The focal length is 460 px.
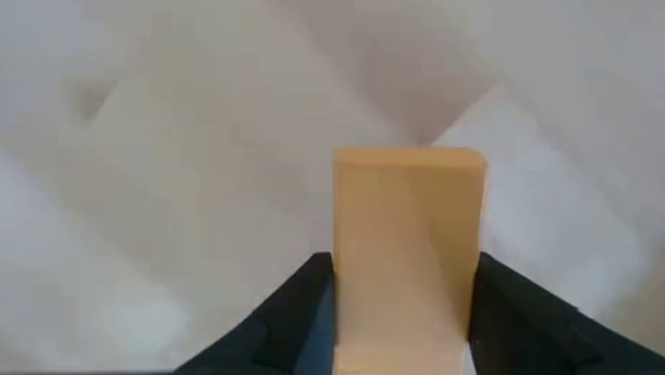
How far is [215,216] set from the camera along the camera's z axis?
0.706 feet

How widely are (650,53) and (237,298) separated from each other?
20.7 centimetres

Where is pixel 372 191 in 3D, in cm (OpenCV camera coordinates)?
(0.8, 0.1, 9.2)

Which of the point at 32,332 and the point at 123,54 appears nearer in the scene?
the point at 123,54

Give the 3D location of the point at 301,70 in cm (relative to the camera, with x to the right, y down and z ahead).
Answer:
(-1.3, -4.8, 18.9)

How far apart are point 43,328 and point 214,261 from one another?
4.39 inches

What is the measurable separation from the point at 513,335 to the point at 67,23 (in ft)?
0.681

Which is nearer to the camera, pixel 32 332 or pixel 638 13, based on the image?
pixel 638 13

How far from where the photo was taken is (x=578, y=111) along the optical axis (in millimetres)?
179

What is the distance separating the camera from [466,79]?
0.181 meters

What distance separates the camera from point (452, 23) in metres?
0.175

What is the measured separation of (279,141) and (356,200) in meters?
0.113

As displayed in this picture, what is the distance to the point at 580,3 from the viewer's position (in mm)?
167

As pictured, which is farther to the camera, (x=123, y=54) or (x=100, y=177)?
(x=100, y=177)

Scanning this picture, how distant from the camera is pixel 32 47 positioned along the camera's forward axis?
20.1 cm

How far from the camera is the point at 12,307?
0.819 ft

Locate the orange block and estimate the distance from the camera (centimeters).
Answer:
(407,277), 9.6 centimeters

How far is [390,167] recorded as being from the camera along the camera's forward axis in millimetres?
90
